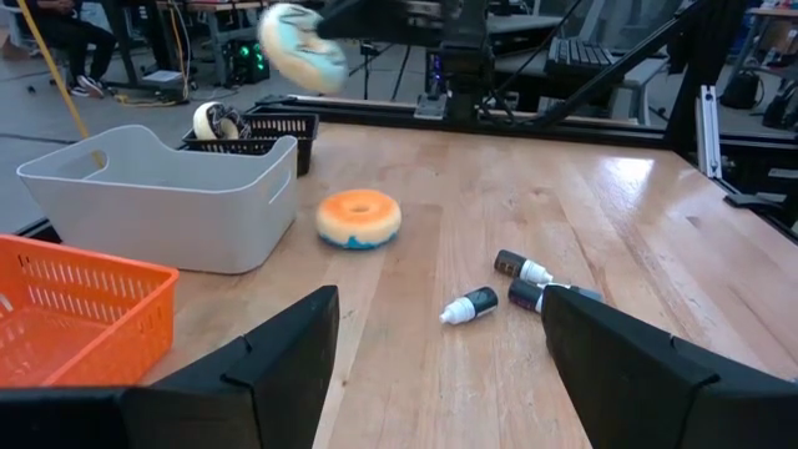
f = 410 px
Jaw opening for the donut seen at (358, 216) (cm)? Answer in a sentence.
A gripper closing on the donut seen at (358, 216) needs an opening of about 7.9 centimetres.

Tell me how far into the scene the black basket seen at (272, 125) sits, measured from the camera. Measure in cm. Answer in a sentence.
The black basket seen at (272, 125) has a depth from the camera of 60.3 centimetres.

Quick check: how far is the donut seen at (358, 216) from the black basket seen at (272, 125) (cm)? Answer in a sentence.
The 3D distance between the donut seen at (358, 216) and the black basket seen at (272, 125) comes to 31.1 centimetres.

Find the distance between the donut seen at (358, 216) and the camera. Measure in cm. Tell me briefly.
The donut seen at (358, 216) sits 37.5 centimetres from the camera.

